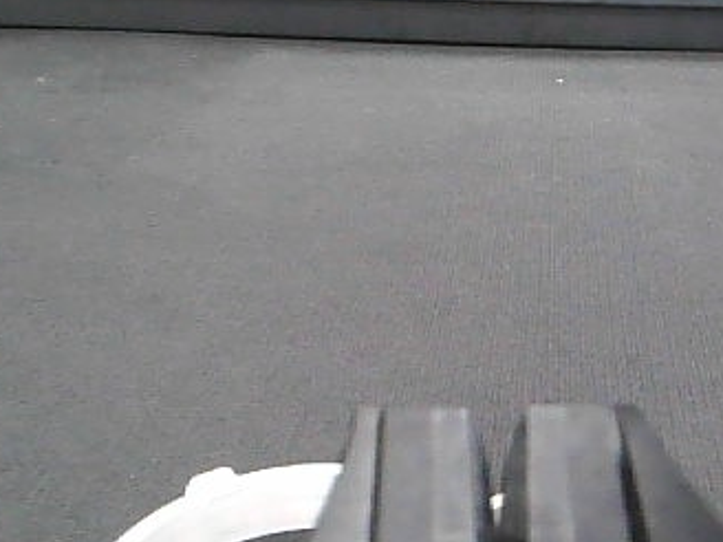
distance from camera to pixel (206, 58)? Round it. 94 cm
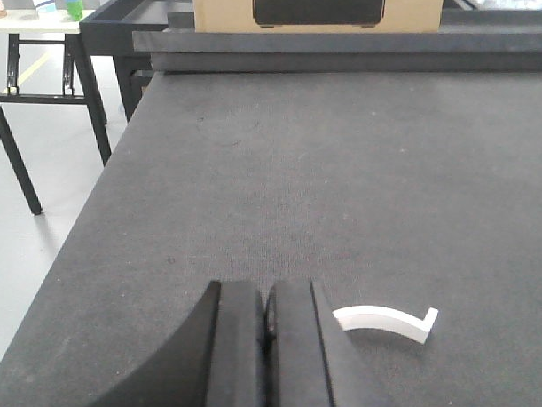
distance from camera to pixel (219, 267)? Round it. 48 cm
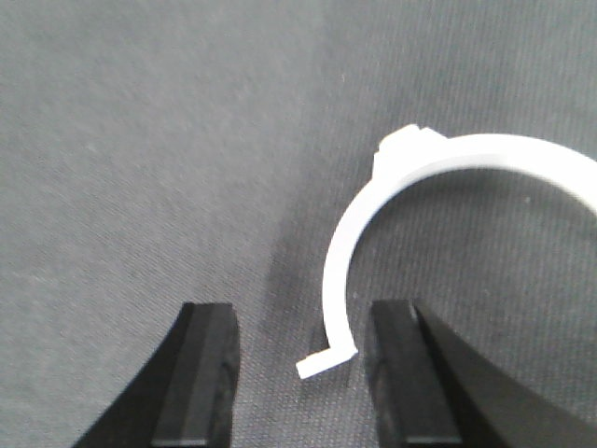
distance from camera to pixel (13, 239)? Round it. 24 cm
